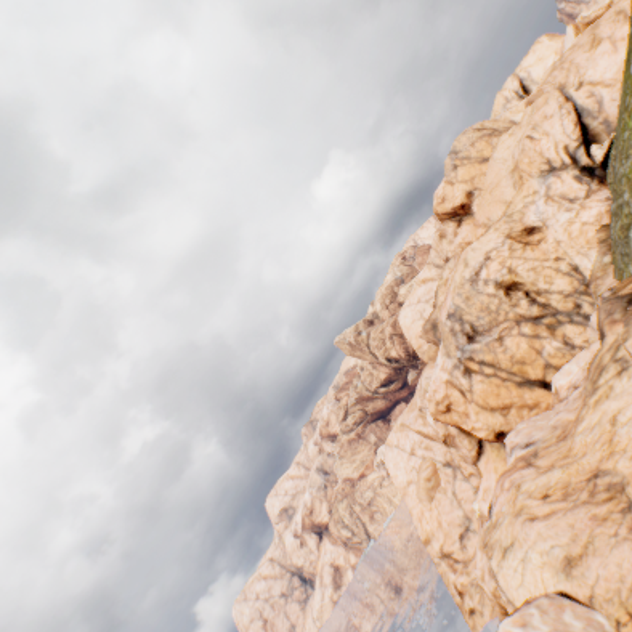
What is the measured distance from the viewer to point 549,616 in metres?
22.6

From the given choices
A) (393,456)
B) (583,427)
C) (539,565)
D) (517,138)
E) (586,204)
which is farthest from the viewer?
(393,456)

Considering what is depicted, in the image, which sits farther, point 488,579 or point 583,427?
point 488,579

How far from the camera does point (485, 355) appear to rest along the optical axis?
4966 centimetres

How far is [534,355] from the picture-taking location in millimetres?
47143

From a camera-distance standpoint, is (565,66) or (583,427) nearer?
(583,427)

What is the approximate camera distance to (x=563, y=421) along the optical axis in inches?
1316

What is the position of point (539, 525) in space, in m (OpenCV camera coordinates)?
(10.99, 9.79, 26.24)

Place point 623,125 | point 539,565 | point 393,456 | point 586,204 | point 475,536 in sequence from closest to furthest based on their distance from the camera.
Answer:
point 539,565 → point 623,125 → point 586,204 → point 475,536 → point 393,456

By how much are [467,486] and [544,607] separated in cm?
4986

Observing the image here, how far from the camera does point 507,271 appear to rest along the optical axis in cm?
4854

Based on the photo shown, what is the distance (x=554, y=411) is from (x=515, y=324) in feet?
37.1

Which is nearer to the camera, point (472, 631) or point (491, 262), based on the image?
point (491, 262)

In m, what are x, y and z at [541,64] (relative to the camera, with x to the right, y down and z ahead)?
(35.06, -38.63, 73.16)

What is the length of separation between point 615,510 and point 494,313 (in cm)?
2683

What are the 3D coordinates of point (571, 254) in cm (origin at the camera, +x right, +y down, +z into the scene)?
(2398, -601, 4659)

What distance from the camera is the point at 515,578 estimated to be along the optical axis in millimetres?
26879

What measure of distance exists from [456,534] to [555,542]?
5244 centimetres

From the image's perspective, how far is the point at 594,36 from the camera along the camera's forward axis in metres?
43.8

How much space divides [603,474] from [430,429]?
4676cm

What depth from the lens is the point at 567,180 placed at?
48.0m

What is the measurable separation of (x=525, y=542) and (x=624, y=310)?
563 inches

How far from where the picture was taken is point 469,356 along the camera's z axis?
166ft
